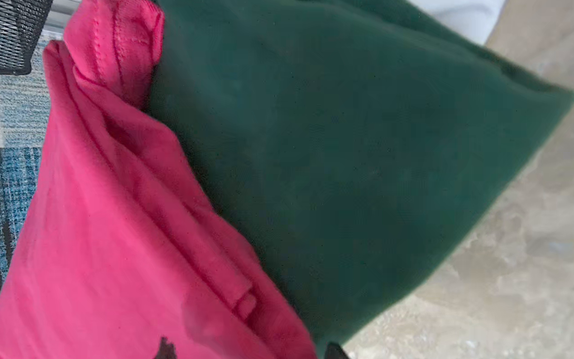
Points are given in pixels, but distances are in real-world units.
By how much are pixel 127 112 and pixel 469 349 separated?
0.171 metres

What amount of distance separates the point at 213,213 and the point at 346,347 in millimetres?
109

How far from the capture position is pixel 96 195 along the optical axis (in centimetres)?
10.8

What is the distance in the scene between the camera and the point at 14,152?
308 millimetres

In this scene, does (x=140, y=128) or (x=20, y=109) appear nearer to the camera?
(x=140, y=128)

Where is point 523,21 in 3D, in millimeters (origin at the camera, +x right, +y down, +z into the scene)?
(77, -49, 112)

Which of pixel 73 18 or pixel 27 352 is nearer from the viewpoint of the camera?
pixel 73 18

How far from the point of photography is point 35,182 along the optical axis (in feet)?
1.045

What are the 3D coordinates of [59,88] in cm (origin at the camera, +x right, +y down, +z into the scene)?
(-10.0, -3.8, 12.3)

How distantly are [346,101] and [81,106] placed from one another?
11.0 centimetres

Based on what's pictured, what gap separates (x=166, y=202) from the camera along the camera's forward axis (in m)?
0.110

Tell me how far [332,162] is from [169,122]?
8.4cm

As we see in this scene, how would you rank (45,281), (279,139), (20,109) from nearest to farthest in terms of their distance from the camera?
(279,139)
(45,281)
(20,109)

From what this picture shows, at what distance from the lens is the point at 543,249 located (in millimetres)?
116

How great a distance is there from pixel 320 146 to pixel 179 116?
0.233 feet

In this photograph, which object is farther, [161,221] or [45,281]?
[45,281]

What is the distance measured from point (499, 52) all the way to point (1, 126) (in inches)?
17.11

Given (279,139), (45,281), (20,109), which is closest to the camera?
(279,139)

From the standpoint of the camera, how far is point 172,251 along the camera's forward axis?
0.102 metres

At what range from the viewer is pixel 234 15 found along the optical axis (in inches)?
4.22

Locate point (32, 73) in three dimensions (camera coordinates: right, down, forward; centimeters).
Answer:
(-30.7, -11.9, 33.2)

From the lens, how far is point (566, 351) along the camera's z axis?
11.5cm

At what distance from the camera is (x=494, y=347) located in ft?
0.421
